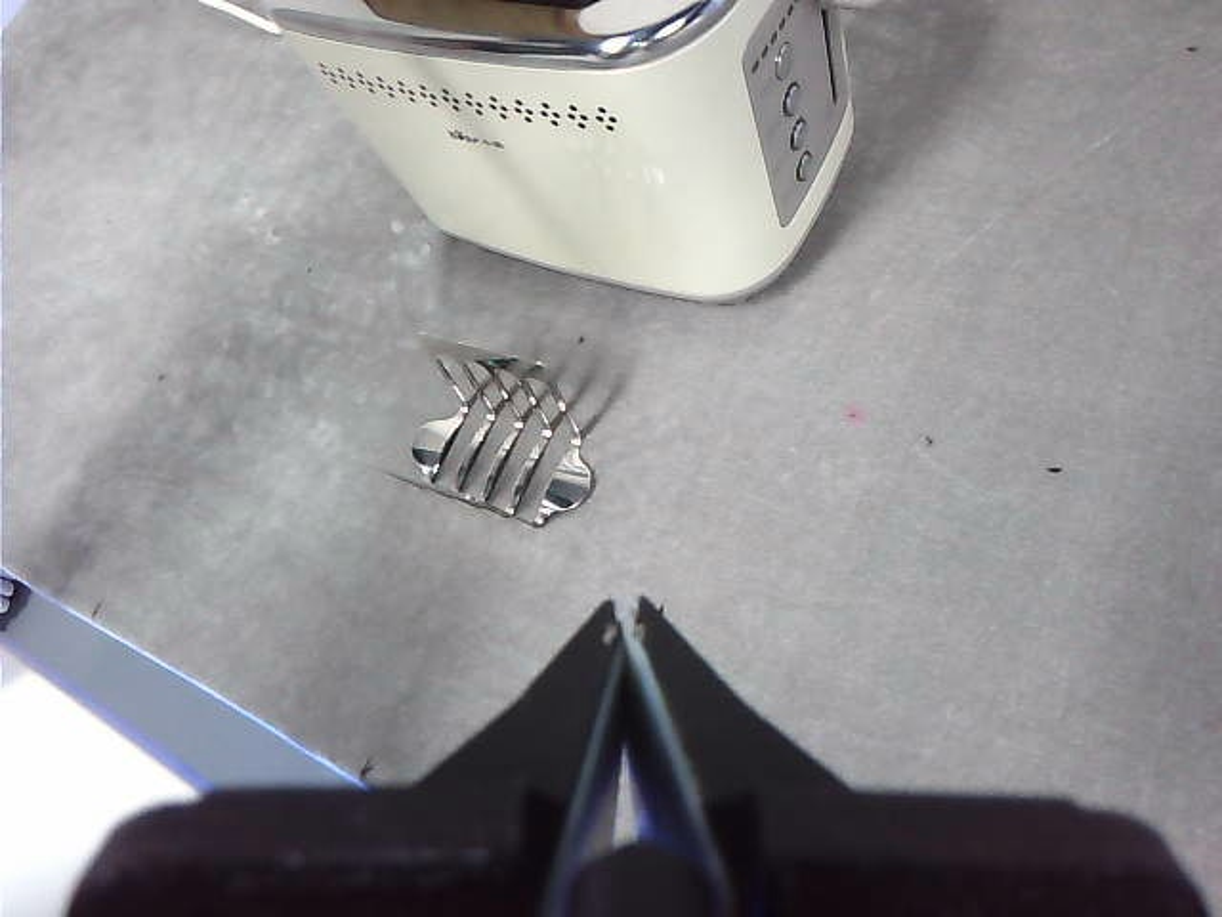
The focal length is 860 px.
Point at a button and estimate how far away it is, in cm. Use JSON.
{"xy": [787, 48], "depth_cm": 35.4}
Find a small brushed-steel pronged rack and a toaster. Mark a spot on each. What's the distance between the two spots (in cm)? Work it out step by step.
Small brushed-steel pronged rack: pixel (499, 457), depth ≈ 47.3 cm
Toaster: pixel (646, 144), depth ≈ 35.3 cm
Offset across the image ≈ 15.0 cm
Depth offset = 47.3 - 35.3 = 12.0 cm
Total distance = √(offset across the image² + depth offset²) = √(15.0² + 12.0²) = 19.2 cm
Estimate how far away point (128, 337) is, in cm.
61.0
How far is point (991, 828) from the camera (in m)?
0.056
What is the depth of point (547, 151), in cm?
38.3
